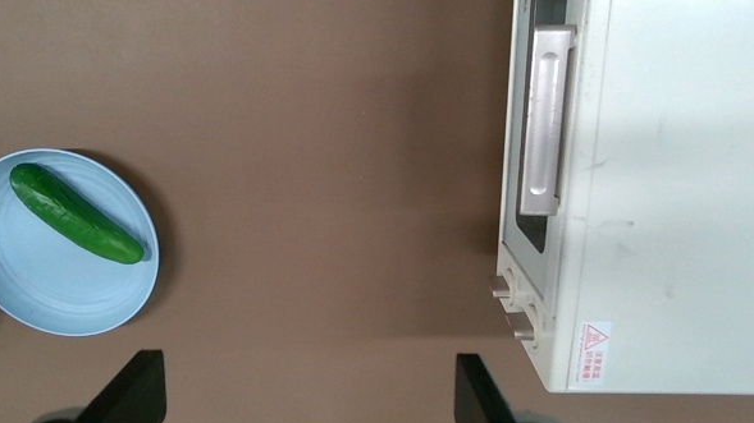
Relative to the silver bar handle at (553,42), which way, right or left in the camera view, is the gripper's sideways misalignment?
[a] right
[b] left
b
Swinging the camera left or right: which one points it more at the silver bar handle?
[a] right
[b] left
a
